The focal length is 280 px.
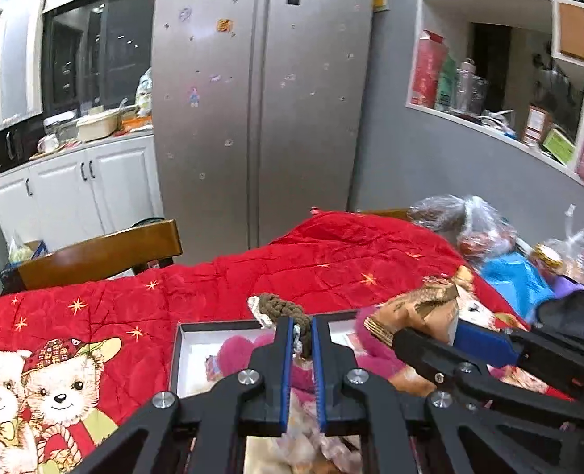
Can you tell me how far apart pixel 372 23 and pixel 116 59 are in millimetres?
1566

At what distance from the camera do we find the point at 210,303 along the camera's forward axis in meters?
0.346

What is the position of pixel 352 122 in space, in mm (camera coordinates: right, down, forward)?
(271, -527, 1156)

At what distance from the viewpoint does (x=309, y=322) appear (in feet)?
0.414

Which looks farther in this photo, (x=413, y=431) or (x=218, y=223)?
(x=218, y=223)

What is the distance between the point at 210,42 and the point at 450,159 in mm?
956

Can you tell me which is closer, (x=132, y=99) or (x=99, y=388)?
(x=99, y=388)

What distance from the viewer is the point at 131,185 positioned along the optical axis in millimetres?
1347

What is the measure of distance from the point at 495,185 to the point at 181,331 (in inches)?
33.40

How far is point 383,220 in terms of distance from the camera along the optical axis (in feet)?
1.751

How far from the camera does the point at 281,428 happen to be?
0.063 meters

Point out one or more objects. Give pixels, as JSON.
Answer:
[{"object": "brown braided scrunchie", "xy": [284, 309]}]

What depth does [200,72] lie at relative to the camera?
85.1 centimetres

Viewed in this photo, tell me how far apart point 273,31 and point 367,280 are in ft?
3.231

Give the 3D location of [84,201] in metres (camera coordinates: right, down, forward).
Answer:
(-1.220, -0.224, 1.262)

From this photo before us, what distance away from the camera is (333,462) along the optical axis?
13.6 cm

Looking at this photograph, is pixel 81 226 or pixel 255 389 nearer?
pixel 255 389

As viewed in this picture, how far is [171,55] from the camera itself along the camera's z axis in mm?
773
